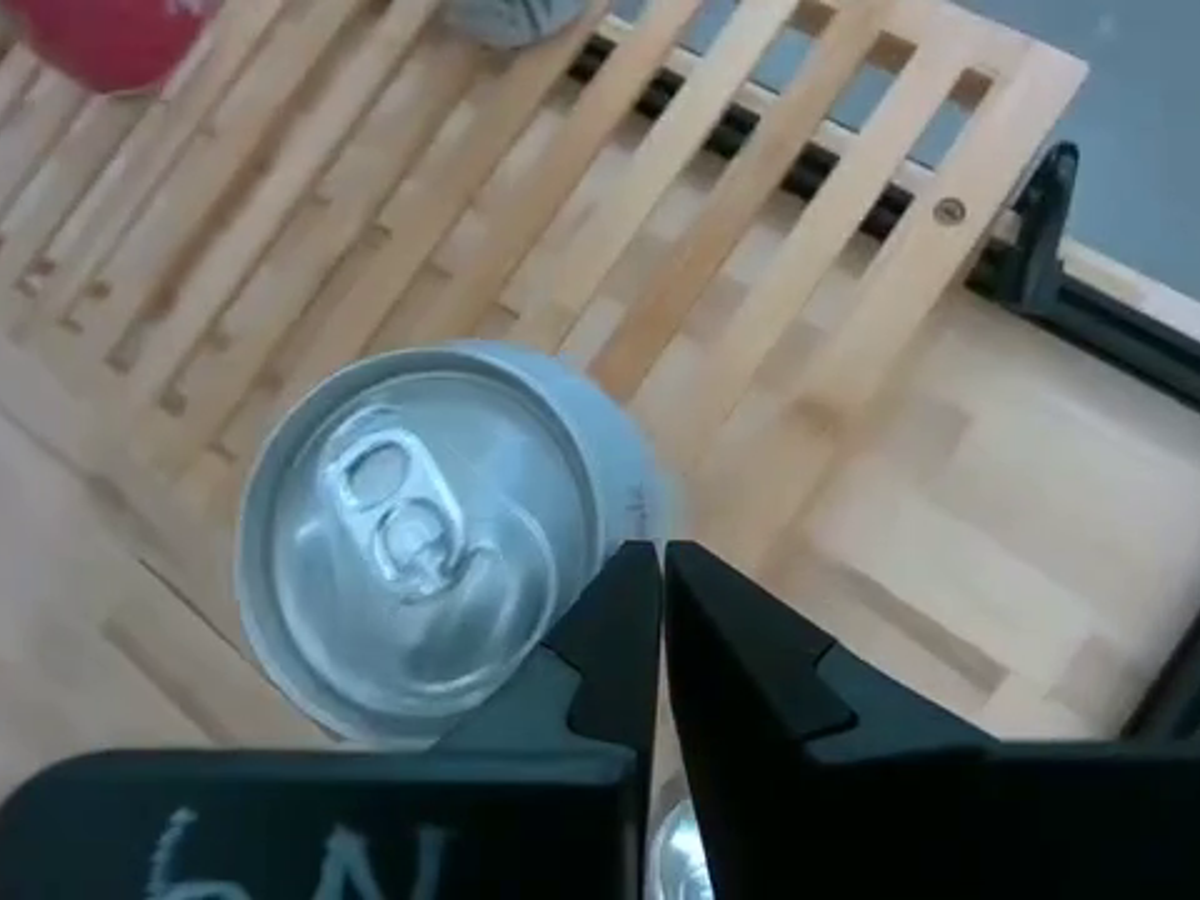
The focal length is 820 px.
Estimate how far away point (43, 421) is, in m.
0.48
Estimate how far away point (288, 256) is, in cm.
27.1
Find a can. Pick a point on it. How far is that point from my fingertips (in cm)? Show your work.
Where the fingertips would meet: at (674, 582), depth ≈ 10.9 cm
Can: at (453, 488), depth ≈ 11.5 cm
Ahead = object depth - fingertip depth = 11.5 - 10.9 = 0.6 cm
Right of the fingertips ≈ -3.1 cm
Down from the fingertips ≈ -1.2 cm
Distance = √(ahead² + right² + down²) = √(0.6² + (-3.1)² + (-1.2)²) = 3.4 cm
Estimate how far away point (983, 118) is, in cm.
22.6
